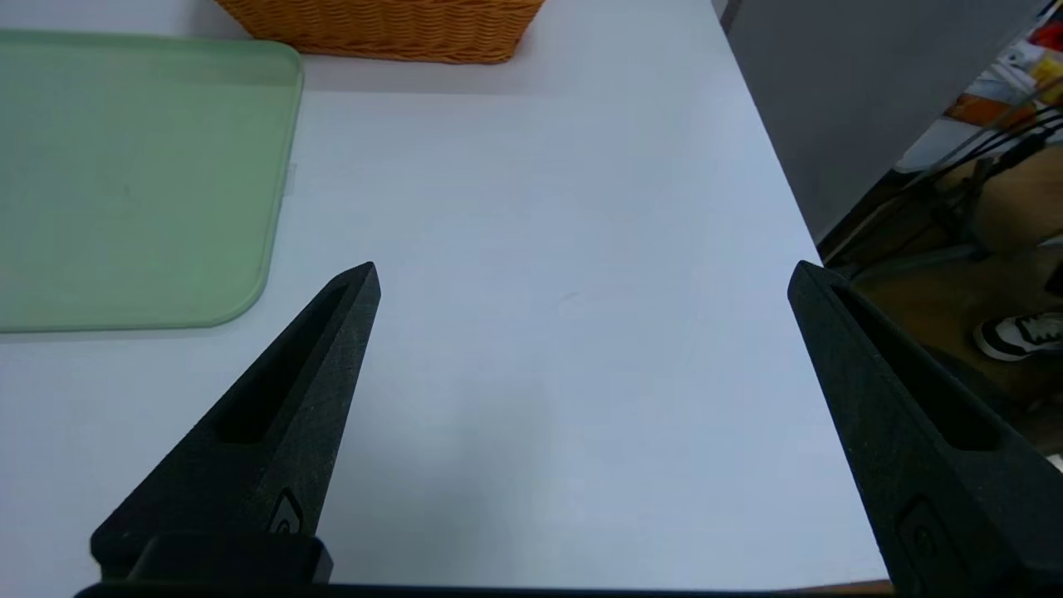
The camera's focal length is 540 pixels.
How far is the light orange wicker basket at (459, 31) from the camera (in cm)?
44.4
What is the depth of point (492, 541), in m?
0.289
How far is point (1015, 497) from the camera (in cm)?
6.5
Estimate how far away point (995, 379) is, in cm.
125.1
